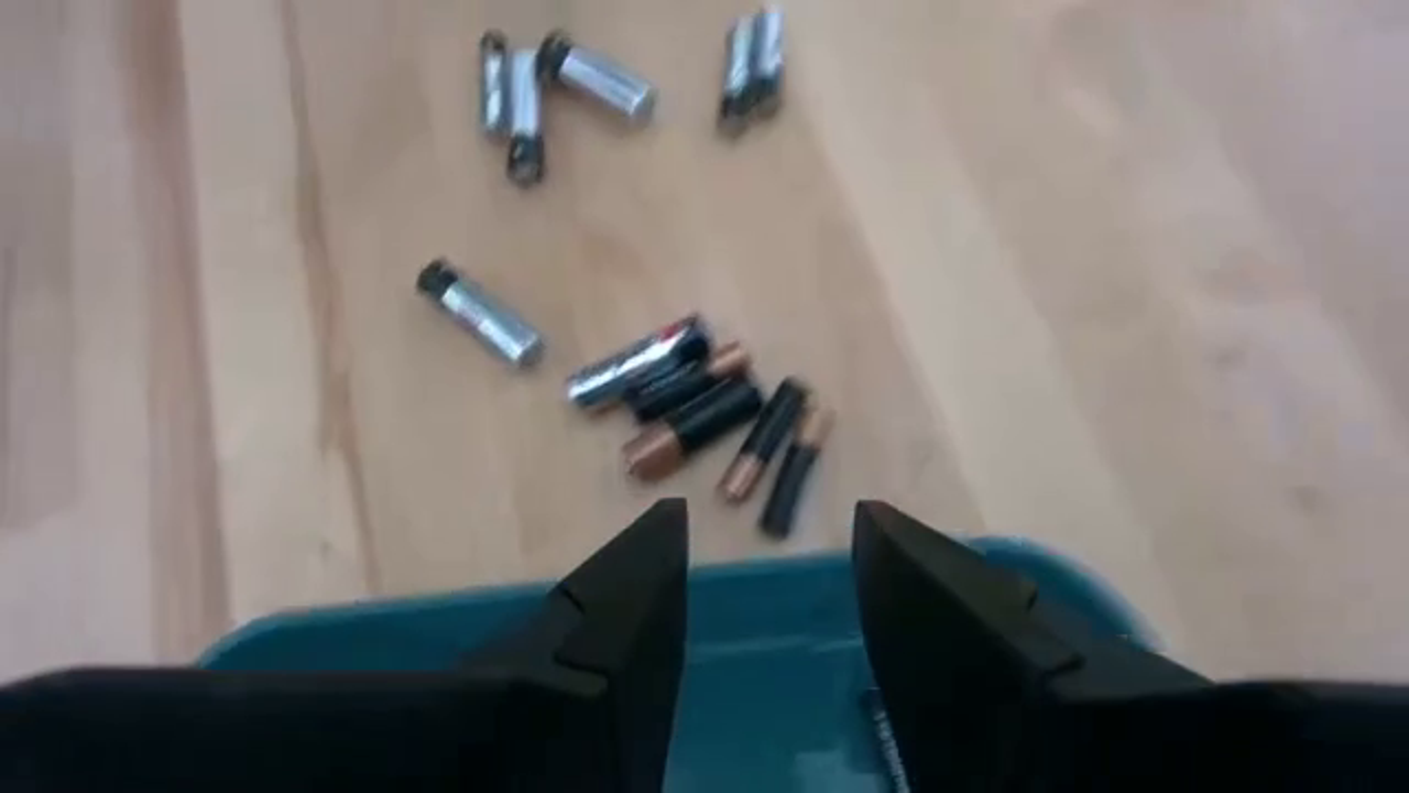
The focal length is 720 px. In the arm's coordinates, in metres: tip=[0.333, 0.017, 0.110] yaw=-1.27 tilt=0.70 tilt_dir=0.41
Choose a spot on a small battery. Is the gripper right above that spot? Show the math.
Small battery: pixel (492, 320)
Where the gripper would land: (779, 586)
Error right in the picture ≈ -0.094 m
Error up in the picture ≈ 0.087 m
Picture right, in the arm's axes = (cos(yaw), sin(yaw)) = (cos(-1.27), sin(-1.27)) = (0.296, -0.955)
Picture up, in the arm's axes = (-sin(yaw), cos(yaw)) = (0.955, 0.296)
Move = error right * picture right + error up * picture up = -0.094 * (0.296, -0.955) + 0.087 * (0.955, 0.296) = (0.055, 0.116) m
Goal = tip + move = (0.333, 0.017) + (0.055, 0.116) = (0.388, 0.133) m
Length of the move = sqrt(0.055^2 + 0.116^2) = 0.128 m
Lined up (within 0.02 m)? 0.128 >= 0.02, so no
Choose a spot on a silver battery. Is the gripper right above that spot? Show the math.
Silver battery: pixel (676, 342)
Where the gripper would land: (779, 586)
Error right in the picture ≈ -0.031 m
Error up in the picture ≈ 0.077 m
Picture right, in the arm's axes = (cos(yaw), sin(yaw)) = (cos(-1.27), sin(-1.27)) = (0.296, -0.955)
Picture up, in the arm's axes = (-sin(yaw), cos(yaw)) = (0.955, 0.296)
Move = error right * picture right + error up * picture up = -0.031 * (0.296, -0.955) + 0.077 * (0.955, 0.296) = (0.064, 0.052) m
Goal = tip + move = (0.333, 0.017) + (0.064, 0.052) = (0.397, 0.069) m
Length of the move = sqrt(0.064^2 + 0.052^2) = 0.082 m
Lined up (within 0.02 m)? 0.082 >= 0.02, so no
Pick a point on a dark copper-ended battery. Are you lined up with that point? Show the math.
Dark copper-ended battery: pixel (727, 406)
Where the gripper would land: (779, 586)
Error right in the picture ≈ -0.015 m
Error up in the picture ≈ 0.056 m
Picture right, in the arm's axes = (cos(yaw), sin(yaw)) = (cos(-1.27), sin(-1.27)) = (0.296, -0.955)
Picture up, in the arm's axes = (-sin(yaw), cos(yaw)) = (0.955, 0.296)
Move = error right * picture right + error up * picture up = -0.015 * (0.296, -0.955) + 0.056 * (0.955, 0.296) = (0.049, 0.031) m
Goal = tip + move = (0.333, 0.017) + (0.049, 0.031) = (0.382, 0.048) m
Length of the move = sqrt(0.049^2 + 0.031^2) = 0.058 m
Lined up (within 0.02 m)? 0.058 >= 0.02, so no
